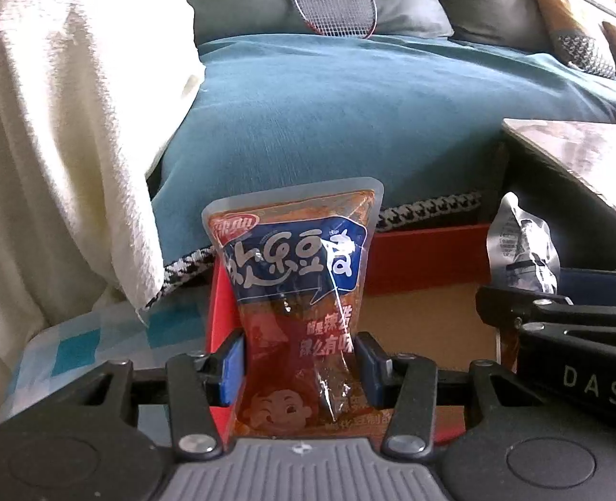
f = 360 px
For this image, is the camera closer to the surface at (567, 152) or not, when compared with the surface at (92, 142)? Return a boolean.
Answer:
false
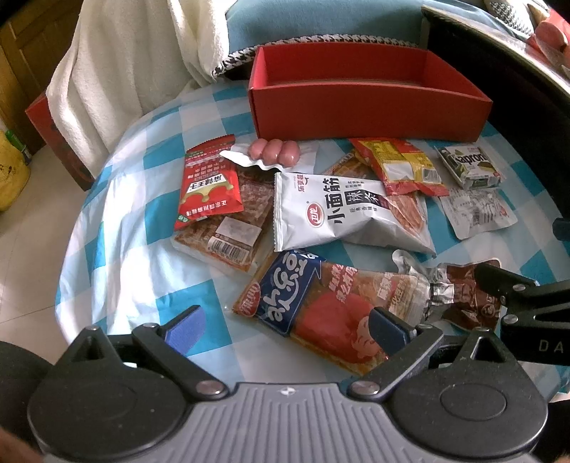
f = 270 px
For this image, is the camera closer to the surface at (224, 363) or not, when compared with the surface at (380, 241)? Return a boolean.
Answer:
true
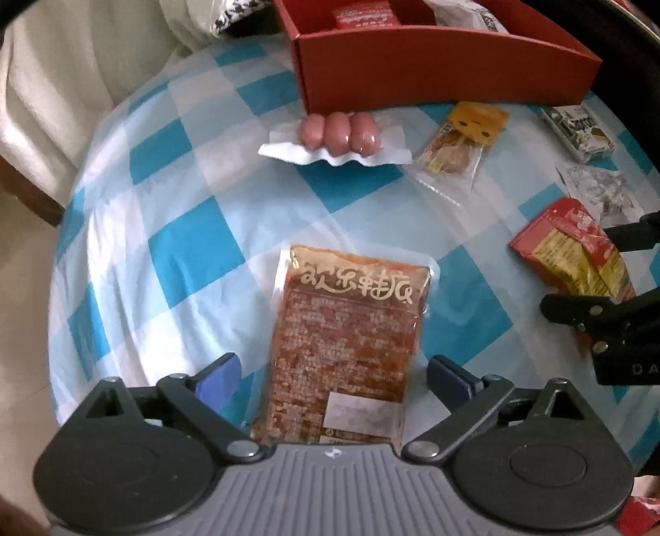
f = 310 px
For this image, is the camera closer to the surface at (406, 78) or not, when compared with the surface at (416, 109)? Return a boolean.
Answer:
true
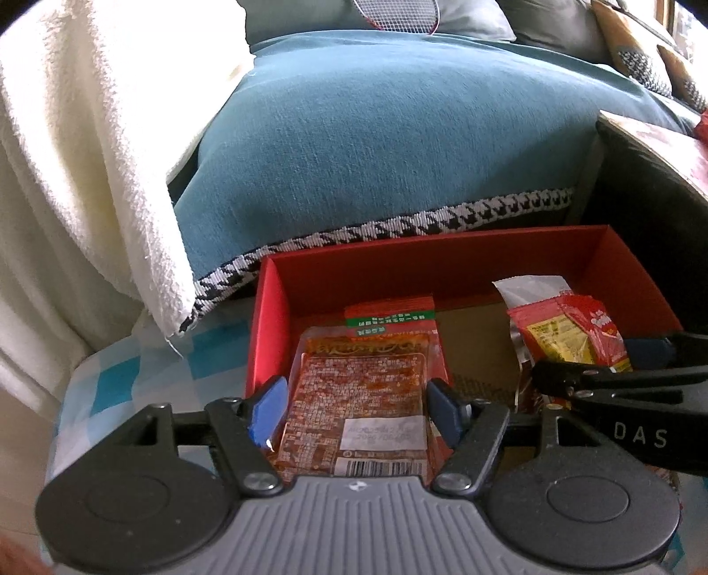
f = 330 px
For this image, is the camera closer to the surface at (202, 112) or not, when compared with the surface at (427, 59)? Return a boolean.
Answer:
true
